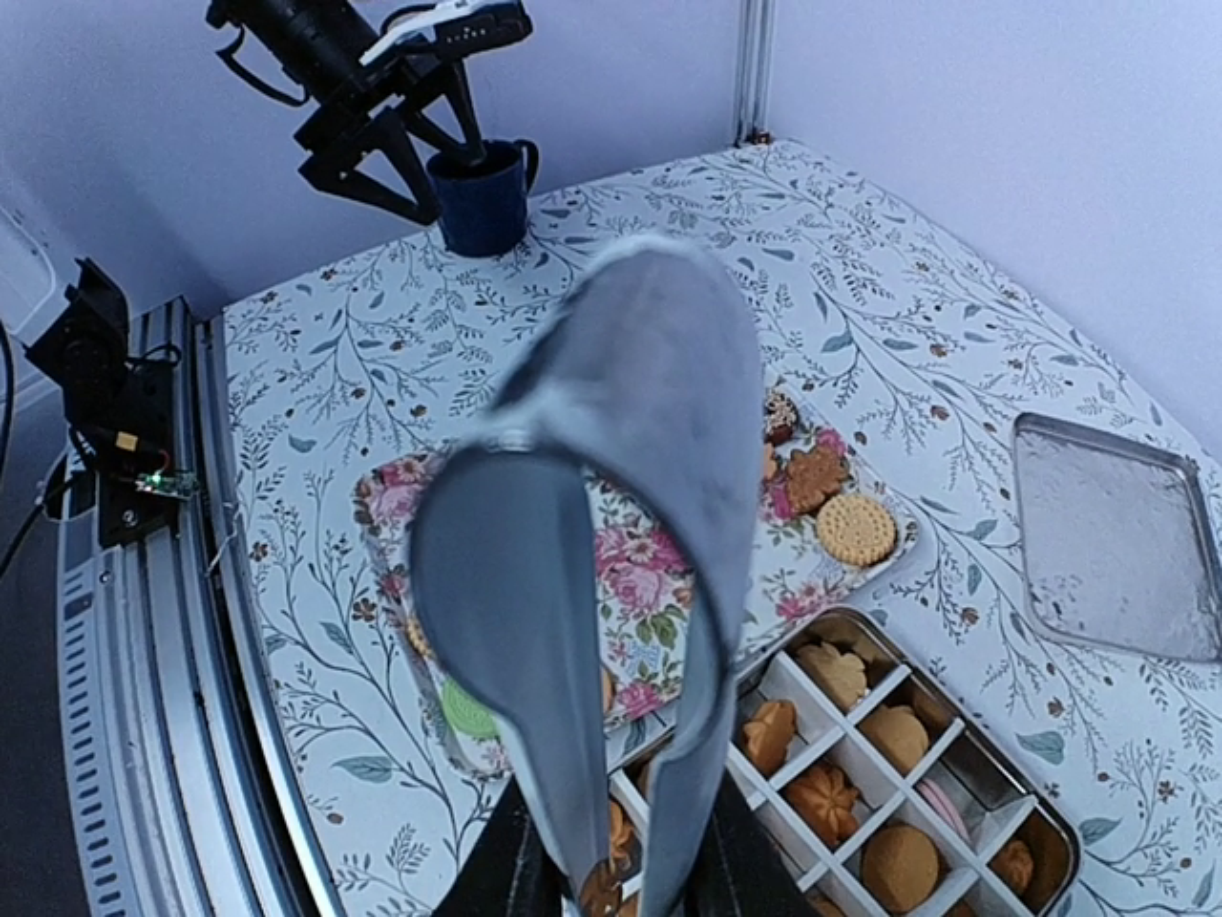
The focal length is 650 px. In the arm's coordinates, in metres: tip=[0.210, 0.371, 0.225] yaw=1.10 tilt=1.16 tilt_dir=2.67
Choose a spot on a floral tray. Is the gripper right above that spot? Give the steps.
Floral tray: pixel (799, 581)
Going straight down, the gripper lands at: (621, 787)
Gap right in the image ≈ 0.099 m
Gap up in the image ≈ 0.155 m
Image right, in the arm's axes = (cos(yaw), sin(yaw)) = (cos(1.10), sin(1.10)) = (0.454, 0.891)
Image up, in the arm's axes = (-sin(yaw), cos(yaw)) = (-0.891, 0.454)
Move = gap right * image right + gap up * image up = 0.099 * (0.454, 0.891) + 0.155 * (-0.891, 0.454) = (-0.093, 0.159) m
New position = tip + move = (0.210, 0.371) + (-0.093, 0.159) = (0.117, 0.530) m
Length of the move = sqrt((-0.093)^2 + 0.159^2) = 0.184 m
Lined up (within 0.02 m)? 0.184 >= 0.02, so no
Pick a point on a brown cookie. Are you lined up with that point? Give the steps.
Brown cookie: pixel (816, 472)
Going straight down, the gripper lands at: (621, 787)
Gap right in the image ≈ 0.120 m
Gap up in the image ≈ 0.223 m
Image right, in the arm's axes = (cos(yaw), sin(yaw)) = (cos(1.10), sin(1.10)) = (0.454, 0.891)
Image up, in the arm's axes = (-sin(yaw), cos(yaw)) = (-0.891, 0.454)
Move = gap right * image right + gap up * image up = 0.120 * (0.454, 0.891) + 0.223 * (-0.891, 0.454) = (-0.144, 0.208) m
New position = tip + move = (0.210, 0.371) + (-0.144, 0.208) = (0.066, 0.579) m
Length of the move = sqrt((-0.144)^2 + 0.208^2) = 0.253 m
Lined up (within 0.02 m)? 0.253 >= 0.02, so no
